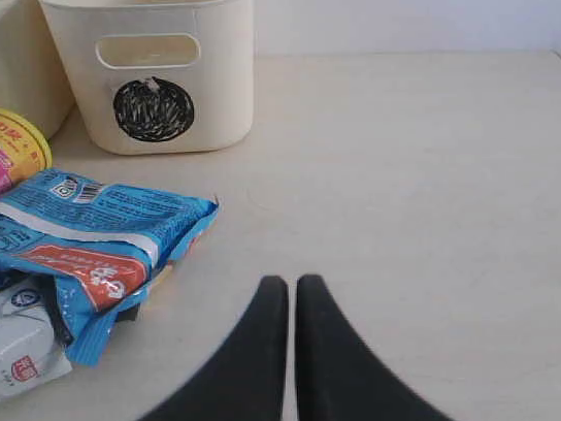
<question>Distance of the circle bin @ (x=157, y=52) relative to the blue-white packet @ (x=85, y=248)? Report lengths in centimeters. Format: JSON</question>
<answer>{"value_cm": 38.1}</answer>
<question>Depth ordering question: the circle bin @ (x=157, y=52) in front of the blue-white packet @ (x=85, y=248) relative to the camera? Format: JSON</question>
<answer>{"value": false}</answer>
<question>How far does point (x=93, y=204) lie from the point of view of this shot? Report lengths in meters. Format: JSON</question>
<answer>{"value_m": 0.353}</answer>
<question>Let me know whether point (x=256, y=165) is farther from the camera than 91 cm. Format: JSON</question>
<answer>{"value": false}</answer>
